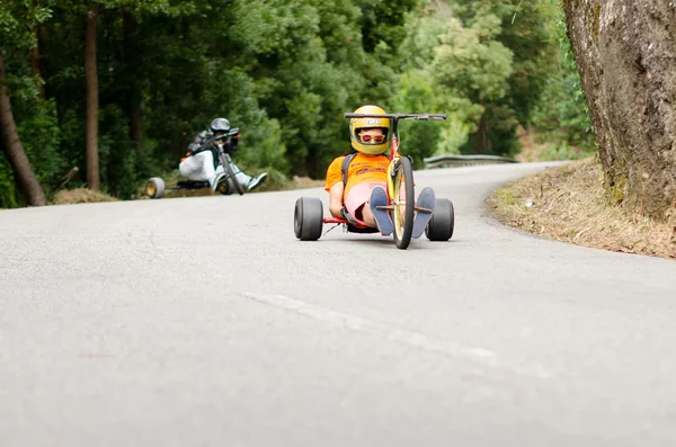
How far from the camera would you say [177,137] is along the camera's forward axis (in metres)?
36.2

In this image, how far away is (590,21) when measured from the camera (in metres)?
14.7

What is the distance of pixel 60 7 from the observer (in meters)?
27.8

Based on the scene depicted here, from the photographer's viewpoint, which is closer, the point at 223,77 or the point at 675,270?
the point at 675,270

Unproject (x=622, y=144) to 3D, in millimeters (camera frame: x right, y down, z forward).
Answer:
(3091, -857, 13758)

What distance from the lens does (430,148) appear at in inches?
2422

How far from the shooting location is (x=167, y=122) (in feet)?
115

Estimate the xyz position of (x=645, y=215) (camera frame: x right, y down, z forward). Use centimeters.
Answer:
(312, -8, 1288)

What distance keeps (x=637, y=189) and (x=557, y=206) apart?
3.05 metres

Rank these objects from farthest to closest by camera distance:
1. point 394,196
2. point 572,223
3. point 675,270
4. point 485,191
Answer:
1. point 485,191
2. point 572,223
3. point 394,196
4. point 675,270

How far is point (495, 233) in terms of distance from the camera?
13.9m

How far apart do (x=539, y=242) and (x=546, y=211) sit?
363cm

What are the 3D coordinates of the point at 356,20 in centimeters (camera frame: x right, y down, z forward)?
(77, -844, 5269)

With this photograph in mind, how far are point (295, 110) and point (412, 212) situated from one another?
112 ft

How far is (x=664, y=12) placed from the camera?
12.9 m

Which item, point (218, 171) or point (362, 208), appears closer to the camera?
point (362, 208)

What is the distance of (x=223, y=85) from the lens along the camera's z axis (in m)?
35.5

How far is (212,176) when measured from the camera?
27312 mm

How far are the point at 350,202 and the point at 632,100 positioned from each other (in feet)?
10.7

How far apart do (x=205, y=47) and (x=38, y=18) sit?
31.6ft

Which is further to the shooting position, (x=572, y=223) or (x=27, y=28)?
(x=27, y=28)

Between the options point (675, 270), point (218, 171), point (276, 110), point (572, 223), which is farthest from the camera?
point (276, 110)

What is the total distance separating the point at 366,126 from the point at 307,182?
90.3 feet
